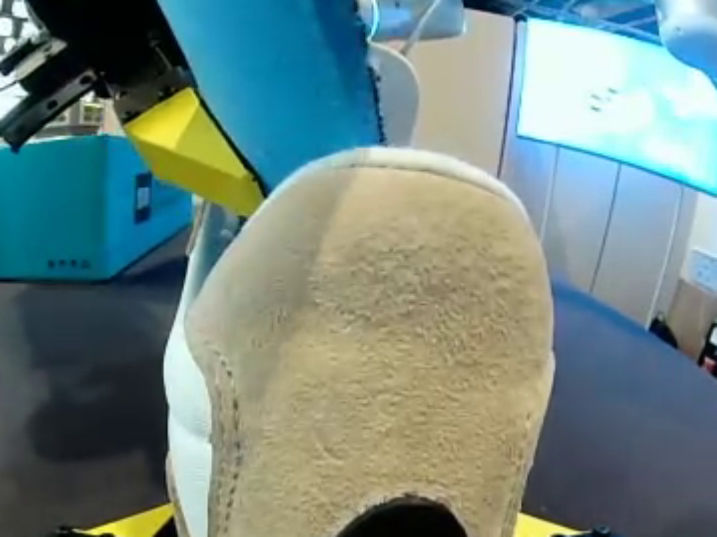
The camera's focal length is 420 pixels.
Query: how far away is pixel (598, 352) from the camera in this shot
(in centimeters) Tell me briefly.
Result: The distance between the lens and pixel (598, 352) is 35.6 centimeters.
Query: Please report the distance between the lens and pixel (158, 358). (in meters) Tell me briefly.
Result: From where the picture was taken, pixel (158, 358) is about 0.232 meters away.
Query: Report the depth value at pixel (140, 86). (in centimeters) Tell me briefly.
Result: Measured from the camera, pixel (140, 86) is 10.7 centimeters away.
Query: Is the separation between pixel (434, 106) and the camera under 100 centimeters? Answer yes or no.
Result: No
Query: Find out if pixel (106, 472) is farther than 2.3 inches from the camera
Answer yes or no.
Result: Yes
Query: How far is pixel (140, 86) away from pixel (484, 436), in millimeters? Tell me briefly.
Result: Going straight from pixel (140, 86) to pixel (484, 436) covers 126 millimeters.
